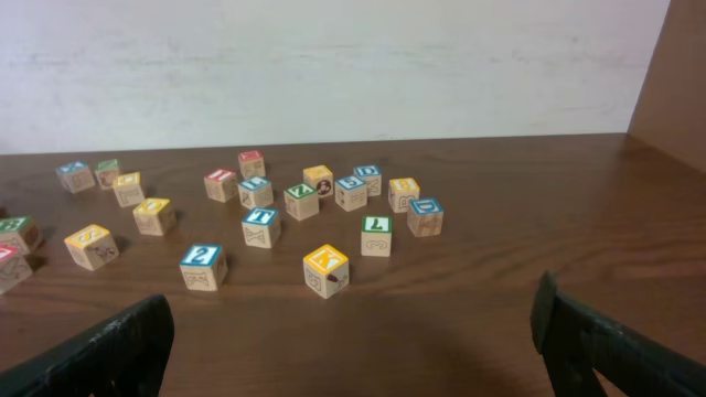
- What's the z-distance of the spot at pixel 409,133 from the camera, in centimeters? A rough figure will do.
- roughly 63 cm
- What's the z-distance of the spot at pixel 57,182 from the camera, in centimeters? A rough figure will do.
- roughly 51 cm
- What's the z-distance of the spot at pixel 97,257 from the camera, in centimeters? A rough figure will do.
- roughly 35 cm
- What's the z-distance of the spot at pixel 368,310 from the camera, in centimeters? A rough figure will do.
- roughly 31 cm
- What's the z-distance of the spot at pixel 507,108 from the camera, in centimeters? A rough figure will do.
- roughly 61 cm
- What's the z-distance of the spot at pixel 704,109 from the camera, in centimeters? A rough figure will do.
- roughly 52 cm
